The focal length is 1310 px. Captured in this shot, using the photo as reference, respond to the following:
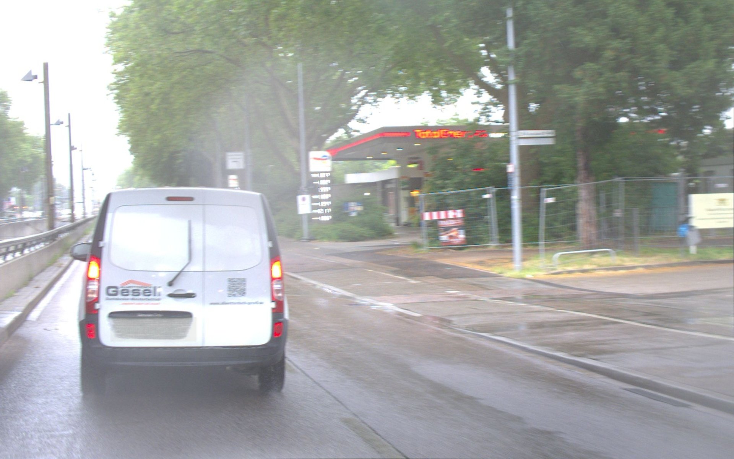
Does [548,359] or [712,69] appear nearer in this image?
[548,359]

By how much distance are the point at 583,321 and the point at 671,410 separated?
26.7ft

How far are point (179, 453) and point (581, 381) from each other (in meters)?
5.23

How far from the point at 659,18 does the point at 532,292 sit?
7576mm

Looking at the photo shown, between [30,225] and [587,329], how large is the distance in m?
9.05

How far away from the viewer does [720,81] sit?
99.6 feet

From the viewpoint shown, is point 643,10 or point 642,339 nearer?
point 642,339

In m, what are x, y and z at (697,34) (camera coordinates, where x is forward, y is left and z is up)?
(29.74, -7.56, 4.29)

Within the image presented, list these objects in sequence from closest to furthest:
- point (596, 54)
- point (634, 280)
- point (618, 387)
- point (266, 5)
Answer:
point (618, 387), point (634, 280), point (596, 54), point (266, 5)

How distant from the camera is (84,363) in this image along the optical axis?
10178 mm

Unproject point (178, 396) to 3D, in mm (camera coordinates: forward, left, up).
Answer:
(10843, 1541, -1412)

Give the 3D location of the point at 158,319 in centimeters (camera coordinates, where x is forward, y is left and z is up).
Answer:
(1032, 162, -74)

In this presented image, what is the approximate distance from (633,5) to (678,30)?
1.21 meters

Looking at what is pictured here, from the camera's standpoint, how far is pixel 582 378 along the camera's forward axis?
13040 mm

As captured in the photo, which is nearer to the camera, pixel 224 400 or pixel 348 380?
pixel 224 400

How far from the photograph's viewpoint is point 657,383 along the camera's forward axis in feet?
39.0

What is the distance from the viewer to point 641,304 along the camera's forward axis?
69.4ft

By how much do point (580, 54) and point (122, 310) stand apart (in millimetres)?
21972

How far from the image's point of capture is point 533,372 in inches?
529

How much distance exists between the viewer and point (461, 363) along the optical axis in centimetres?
1408

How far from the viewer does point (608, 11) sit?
29.6 m

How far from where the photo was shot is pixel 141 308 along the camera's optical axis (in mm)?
10286

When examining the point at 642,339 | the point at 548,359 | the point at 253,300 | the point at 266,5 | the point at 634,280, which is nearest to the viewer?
the point at 253,300
